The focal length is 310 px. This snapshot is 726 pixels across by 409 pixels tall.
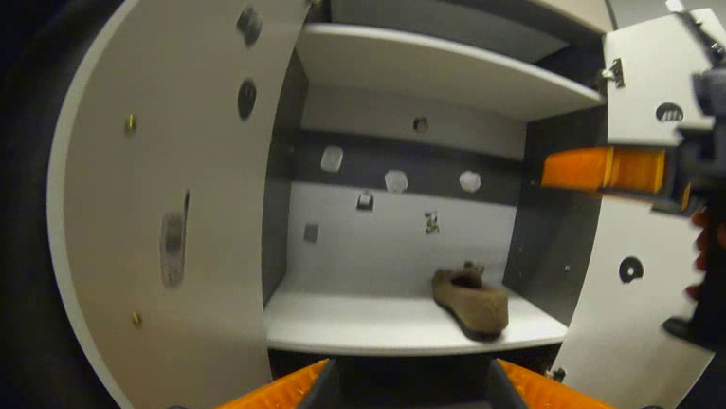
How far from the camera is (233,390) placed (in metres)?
0.21

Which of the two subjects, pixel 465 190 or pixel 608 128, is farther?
pixel 465 190

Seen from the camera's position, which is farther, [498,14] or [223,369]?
[498,14]

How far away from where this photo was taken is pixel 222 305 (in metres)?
0.22

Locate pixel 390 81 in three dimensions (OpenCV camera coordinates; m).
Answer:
(0.043, -0.262, 0.522)

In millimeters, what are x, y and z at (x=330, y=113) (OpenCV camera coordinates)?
(-73, -214, 603)

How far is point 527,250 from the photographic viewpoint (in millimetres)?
571

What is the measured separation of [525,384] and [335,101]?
2.026 feet

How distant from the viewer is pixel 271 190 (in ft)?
1.51

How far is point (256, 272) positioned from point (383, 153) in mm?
396

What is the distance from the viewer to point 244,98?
22.6cm

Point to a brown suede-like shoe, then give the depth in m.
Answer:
(472, 301), 0.381 m

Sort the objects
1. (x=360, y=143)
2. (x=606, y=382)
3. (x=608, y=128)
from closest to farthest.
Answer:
(x=606, y=382) → (x=608, y=128) → (x=360, y=143)

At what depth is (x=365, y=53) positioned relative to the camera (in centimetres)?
41.0

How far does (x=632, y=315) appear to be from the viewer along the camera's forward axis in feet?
0.86

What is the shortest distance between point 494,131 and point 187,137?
0.62 m

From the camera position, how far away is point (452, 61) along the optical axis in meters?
0.39

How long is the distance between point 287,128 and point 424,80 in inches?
10.02
